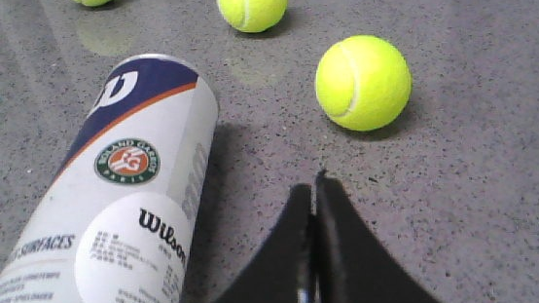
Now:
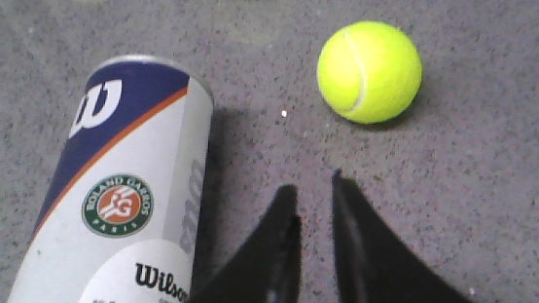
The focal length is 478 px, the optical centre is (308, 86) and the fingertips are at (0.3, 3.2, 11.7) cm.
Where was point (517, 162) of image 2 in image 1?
[505, 164]
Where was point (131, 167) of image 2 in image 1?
[142, 134]
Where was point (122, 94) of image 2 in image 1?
[137, 81]
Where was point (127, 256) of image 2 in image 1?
[132, 201]
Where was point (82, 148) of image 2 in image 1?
[98, 121]
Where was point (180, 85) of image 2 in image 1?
[190, 80]
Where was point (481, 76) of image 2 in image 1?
[469, 96]
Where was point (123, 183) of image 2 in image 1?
[133, 145]
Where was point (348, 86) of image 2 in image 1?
[343, 88]
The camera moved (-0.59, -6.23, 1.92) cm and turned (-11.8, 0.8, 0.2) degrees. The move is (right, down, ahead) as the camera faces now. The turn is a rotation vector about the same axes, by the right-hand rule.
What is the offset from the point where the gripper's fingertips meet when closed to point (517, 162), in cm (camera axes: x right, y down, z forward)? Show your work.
In image 1: (505, 164)
Lens distortion: small
Without the rotation = (505, 164) rotated by (11.8, -0.8, -0.2) degrees = (495, 64)
Shift in y = 64 - 162 = -98 px
Pixels from centre = 64 - 86 = -22 px
Depth = (focal length * move down - pixels from centre * move ahead) / shift = (478 * (-6.23) - (-22) * 1.92) / (-98) = (-2977.94 - (-42.24)) / (-98) = -2935.7 / (-98) = 30.0 cm
Right of the camera = (x - centre x) * depth / focal length = (517 - 308) * 30.0 / 478 = 13.1 cm
Down from the camera = (y - centre y) * depth / focal length = (162 - 86) * 30.0 / 478 = 4.8 cm
Offset = (right, down, depth) - fingertips = (13.1, 4.8, 30.0) - (0.3, 3.2, 11.7) = (12.8, 1.6, 18.3) cm
If I closed now, would that point be between the fingertips? no
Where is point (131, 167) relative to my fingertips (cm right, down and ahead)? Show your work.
In image 1: (142, 134)
Lens distortion: small
Without the rotation = (142, 134) rotated by (11.8, -0.8, -0.2) degrees = (134, 36)
Shift in y = 36 - 167 = -131 px
Pixels from centre = 36 - 86 = -50 px
Depth = (focal length * move down - pixels from centre * move ahead) / shift = (478 * (-6.23) - (-50) * 1.92) / (-131) = (-2977.94 - (-96)) / (-131) = -2881.94 / (-131) = 22.0 cm
Right of the camera = (x - centre x) * depth / focal length = (131 - 308) * 22.0 / 478 = -8.1 cm
Down from the camera = (y - centre y) * depth / focal length = (167 - 86) * 22.0 / 478 = 3.7 cm
Offset = (right, down, depth) - fingertips = (-8.1, 3.7, 22.0) - (0.3, 3.2, 11.7) = (-8.4, 0.5, 10.3) cm
If I closed now, would that point be between the fingertips? no
